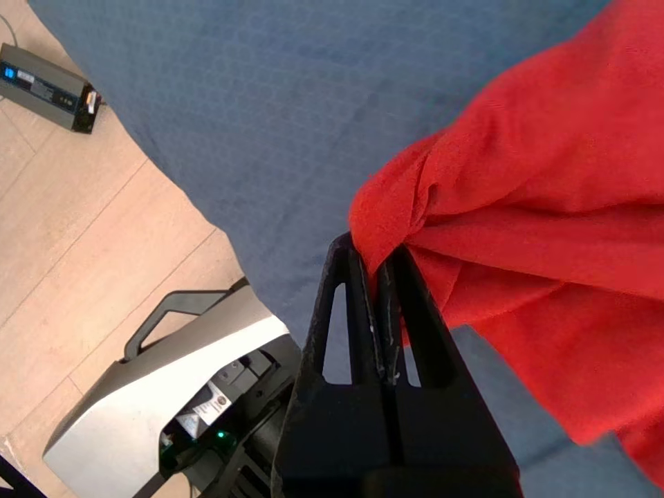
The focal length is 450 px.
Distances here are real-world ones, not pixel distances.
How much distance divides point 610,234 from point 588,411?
6.3 centimetres

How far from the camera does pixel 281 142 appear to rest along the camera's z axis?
0.21 metres

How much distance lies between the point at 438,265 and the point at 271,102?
11.1 cm

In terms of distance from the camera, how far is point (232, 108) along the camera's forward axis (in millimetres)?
211

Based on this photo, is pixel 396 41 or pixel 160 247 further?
pixel 160 247

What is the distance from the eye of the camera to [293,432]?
0.07m

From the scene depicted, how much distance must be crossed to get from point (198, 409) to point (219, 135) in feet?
1.80

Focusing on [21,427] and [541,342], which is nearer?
[541,342]

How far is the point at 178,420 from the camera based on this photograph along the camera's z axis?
667mm

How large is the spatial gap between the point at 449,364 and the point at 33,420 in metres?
1.21

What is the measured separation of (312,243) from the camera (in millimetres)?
216

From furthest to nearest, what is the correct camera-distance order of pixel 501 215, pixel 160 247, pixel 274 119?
1. pixel 160 247
2. pixel 274 119
3. pixel 501 215

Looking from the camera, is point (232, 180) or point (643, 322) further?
point (232, 180)

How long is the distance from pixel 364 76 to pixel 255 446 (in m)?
0.59

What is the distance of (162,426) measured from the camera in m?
0.64

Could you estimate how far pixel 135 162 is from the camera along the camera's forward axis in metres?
0.85

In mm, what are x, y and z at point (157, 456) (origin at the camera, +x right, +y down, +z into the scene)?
(-267, 316, 665)

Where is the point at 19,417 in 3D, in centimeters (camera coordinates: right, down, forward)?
(-72.7, 39.2, 100.5)

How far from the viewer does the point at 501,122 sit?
4.91 inches

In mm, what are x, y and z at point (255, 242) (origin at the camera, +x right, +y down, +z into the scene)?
(-40, -4, 231)

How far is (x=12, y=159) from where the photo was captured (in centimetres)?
92.0

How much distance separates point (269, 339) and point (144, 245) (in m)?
0.43

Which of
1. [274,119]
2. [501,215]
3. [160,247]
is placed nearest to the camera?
[501,215]
